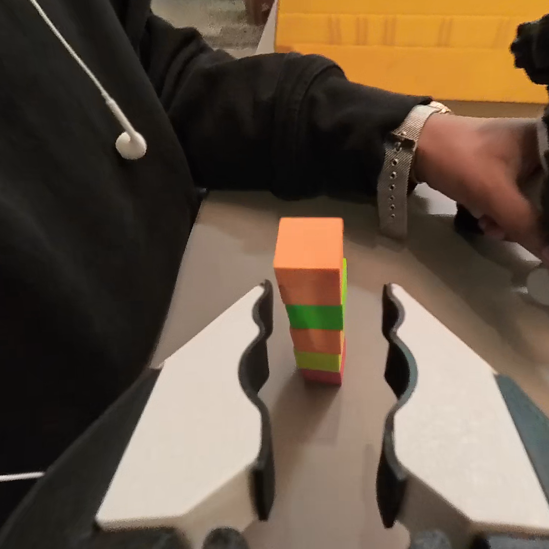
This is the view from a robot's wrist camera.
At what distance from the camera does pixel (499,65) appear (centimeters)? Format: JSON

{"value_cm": 35.6}

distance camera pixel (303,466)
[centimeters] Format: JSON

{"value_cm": 22.4}

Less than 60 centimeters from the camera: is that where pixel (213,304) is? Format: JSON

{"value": true}

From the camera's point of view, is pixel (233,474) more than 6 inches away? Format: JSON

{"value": false}

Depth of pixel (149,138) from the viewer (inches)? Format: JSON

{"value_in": 12.2}

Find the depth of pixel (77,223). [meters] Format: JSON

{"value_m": 0.245}

